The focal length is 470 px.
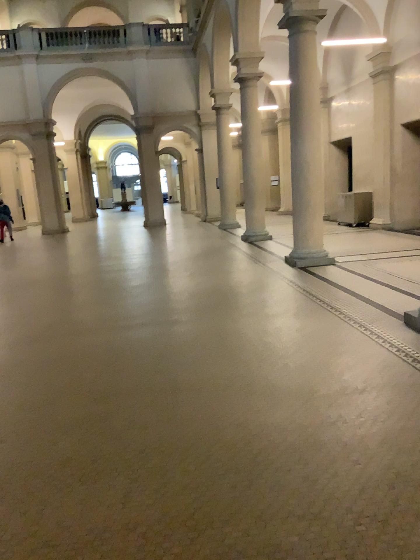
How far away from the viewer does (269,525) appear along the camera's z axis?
84.4 inches

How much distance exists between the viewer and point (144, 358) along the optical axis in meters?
4.34

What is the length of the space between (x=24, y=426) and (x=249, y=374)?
174cm

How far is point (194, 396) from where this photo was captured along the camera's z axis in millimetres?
3512

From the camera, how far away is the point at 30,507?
2.36m

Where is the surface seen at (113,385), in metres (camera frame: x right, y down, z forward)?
(-0.78, 0.91, 3.81)

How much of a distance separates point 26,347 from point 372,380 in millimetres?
3386

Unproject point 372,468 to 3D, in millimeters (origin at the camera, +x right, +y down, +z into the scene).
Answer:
(878, 1047, 2512)

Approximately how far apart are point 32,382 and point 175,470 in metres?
1.88

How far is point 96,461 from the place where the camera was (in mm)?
2734

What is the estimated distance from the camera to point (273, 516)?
7.21ft

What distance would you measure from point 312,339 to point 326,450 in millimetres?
1886

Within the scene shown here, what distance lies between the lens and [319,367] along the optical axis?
3.86 metres

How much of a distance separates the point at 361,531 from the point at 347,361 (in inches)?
78.0

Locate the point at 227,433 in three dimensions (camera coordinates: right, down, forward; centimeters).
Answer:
(12, 101, 296)

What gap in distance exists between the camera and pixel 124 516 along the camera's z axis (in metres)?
2.26

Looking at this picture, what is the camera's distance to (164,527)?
2.18m
